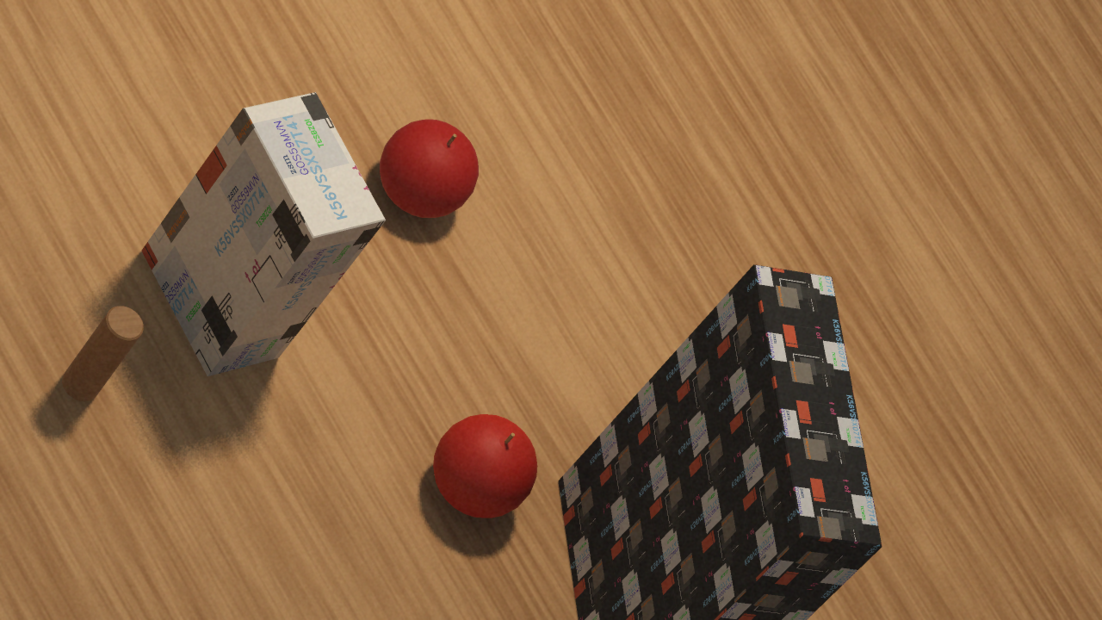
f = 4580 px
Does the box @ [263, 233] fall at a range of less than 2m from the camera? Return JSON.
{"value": false}
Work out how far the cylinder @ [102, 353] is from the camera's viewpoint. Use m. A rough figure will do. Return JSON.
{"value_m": 2.8}
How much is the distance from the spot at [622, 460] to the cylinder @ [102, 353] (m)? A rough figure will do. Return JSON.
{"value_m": 0.3}
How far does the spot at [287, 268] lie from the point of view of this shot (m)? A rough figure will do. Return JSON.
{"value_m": 2.8}
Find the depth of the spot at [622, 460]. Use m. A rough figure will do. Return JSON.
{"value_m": 2.9}
